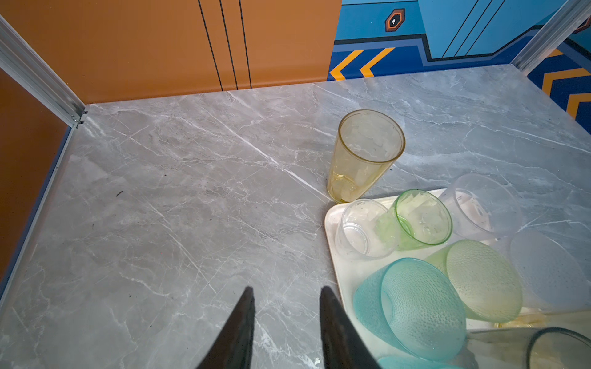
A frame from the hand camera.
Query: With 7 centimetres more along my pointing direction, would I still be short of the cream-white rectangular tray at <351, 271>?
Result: Yes
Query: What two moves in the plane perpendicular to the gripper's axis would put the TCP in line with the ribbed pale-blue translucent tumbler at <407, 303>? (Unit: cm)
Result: 11.3 centimetres right and 9.5 centimetres down
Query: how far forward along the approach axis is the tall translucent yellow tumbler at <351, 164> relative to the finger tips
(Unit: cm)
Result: ~17.7 centimetres
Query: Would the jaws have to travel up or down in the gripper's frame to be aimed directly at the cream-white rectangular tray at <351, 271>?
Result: Down
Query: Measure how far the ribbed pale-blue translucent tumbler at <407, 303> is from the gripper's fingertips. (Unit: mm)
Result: ~161 millimetres
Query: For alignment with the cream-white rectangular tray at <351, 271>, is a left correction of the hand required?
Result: No
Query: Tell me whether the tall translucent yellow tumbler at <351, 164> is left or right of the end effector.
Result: Right
